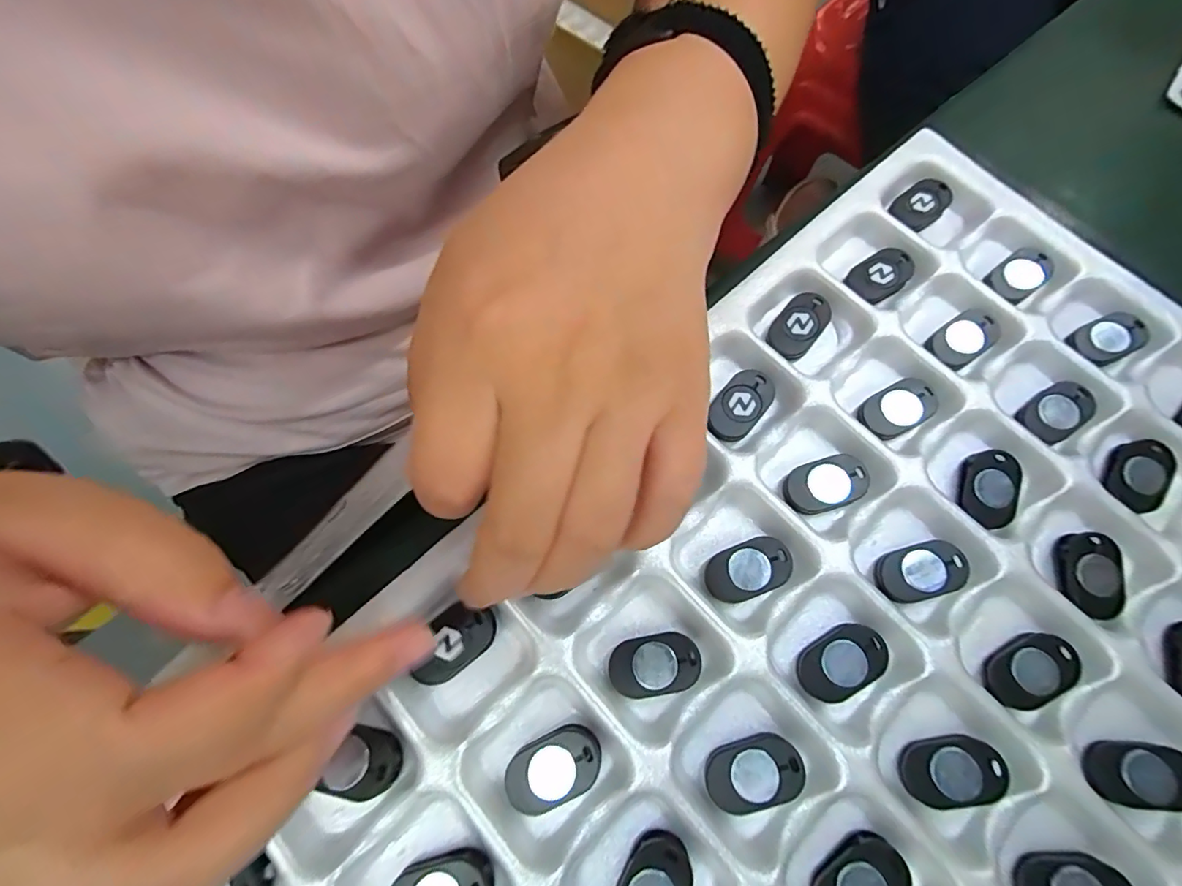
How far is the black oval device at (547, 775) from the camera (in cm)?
15.2
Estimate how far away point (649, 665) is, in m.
0.16
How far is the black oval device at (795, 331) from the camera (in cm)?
20.8
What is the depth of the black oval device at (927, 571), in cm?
17.7
